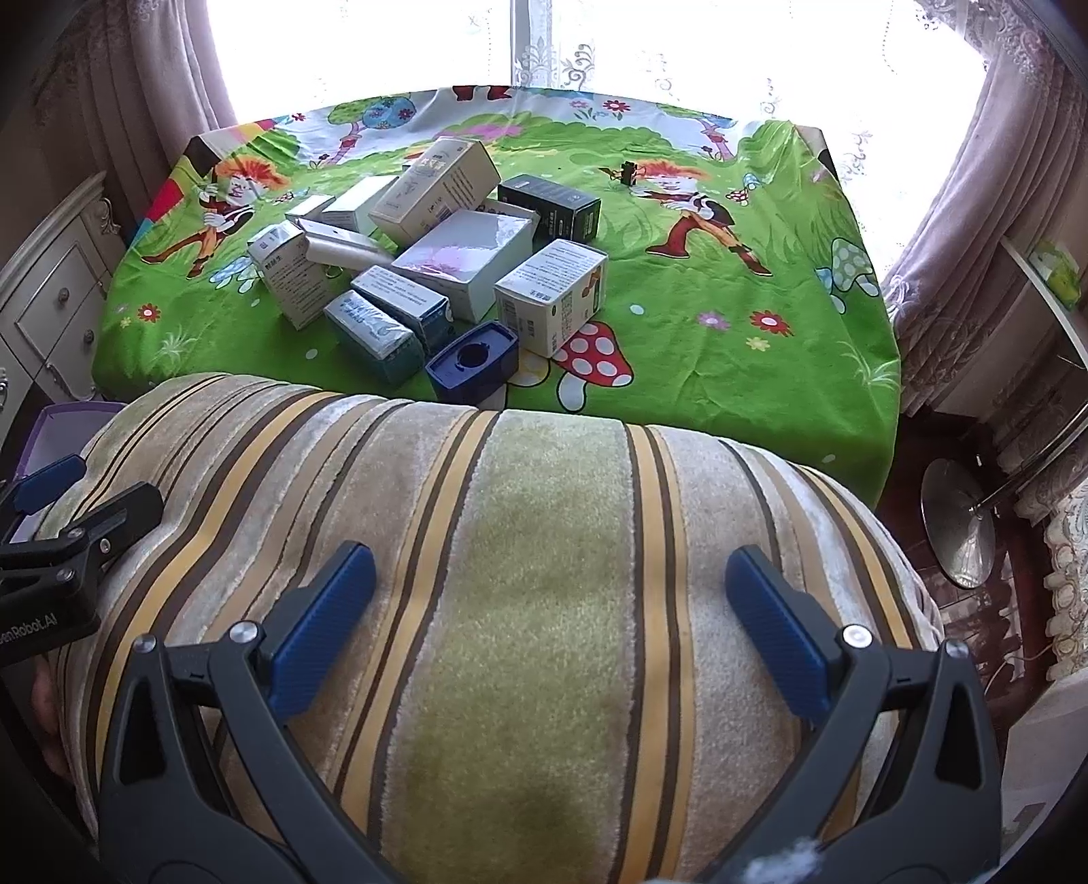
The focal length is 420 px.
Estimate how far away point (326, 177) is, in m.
0.460
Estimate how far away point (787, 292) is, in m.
0.309
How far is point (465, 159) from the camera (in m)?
0.275
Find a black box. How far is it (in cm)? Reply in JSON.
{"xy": [568, 213], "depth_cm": 29.6}
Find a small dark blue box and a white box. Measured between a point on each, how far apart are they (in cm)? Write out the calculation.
Small dark blue box: pixel (477, 363), depth ≈ 22.4 cm
White box: pixel (549, 296), depth ≈ 22.3 cm
Offset across the image ≈ 5.4 cm
Depth offset = 22.4 − 22.3 = 0.1 cm
Straight-line distance = √(offset across the image² + depth offset²) = √(5.4² + 0.1²) = 5.4 cm
